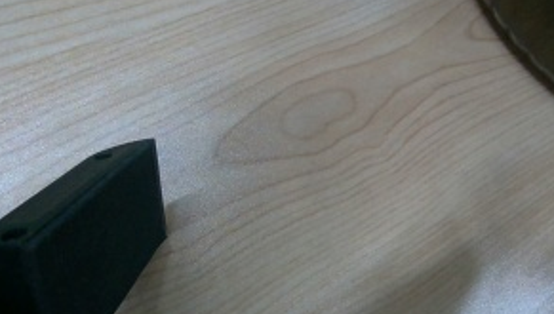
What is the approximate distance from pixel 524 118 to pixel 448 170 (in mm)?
36

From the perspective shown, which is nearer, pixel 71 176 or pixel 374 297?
pixel 71 176

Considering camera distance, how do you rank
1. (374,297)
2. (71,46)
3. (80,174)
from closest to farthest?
(80,174) → (374,297) → (71,46)

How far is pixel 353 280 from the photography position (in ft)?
0.331

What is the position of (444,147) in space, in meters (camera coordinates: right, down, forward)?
(0.050, -0.003, 0.118)

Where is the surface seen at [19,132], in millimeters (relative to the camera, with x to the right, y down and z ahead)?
(-62, -6, 109)

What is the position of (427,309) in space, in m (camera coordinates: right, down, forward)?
(0.037, 0.038, 0.099)

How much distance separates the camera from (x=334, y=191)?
110mm

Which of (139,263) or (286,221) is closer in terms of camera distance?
(139,263)

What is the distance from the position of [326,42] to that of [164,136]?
57 millimetres

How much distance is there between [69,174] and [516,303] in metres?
0.107

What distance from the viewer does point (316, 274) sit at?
101 millimetres

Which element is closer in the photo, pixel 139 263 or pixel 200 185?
pixel 139 263

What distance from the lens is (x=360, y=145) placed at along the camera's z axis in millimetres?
116

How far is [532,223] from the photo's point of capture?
0.111 m

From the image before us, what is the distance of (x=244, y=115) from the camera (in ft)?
0.382

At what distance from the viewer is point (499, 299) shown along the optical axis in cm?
10.2

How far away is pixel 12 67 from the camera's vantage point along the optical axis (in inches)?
4.55

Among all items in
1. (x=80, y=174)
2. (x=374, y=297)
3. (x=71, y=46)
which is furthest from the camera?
(x=71, y=46)

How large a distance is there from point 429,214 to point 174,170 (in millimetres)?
68

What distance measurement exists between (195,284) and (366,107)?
0.067 m

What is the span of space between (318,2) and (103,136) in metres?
0.078

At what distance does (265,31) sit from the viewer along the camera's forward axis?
0.129m
